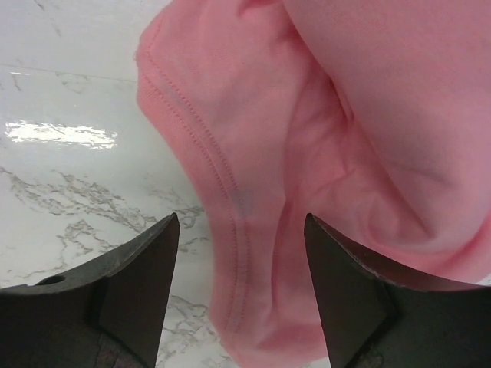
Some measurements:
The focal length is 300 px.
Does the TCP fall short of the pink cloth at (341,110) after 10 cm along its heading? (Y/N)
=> N.
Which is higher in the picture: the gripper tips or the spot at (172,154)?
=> The spot at (172,154) is higher in the picture.
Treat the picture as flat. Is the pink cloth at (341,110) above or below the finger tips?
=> The pink cloth at (341,110) appears above the finger tips in the picture.
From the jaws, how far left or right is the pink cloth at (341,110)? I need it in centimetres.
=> Should be 5.4 cm to the right.
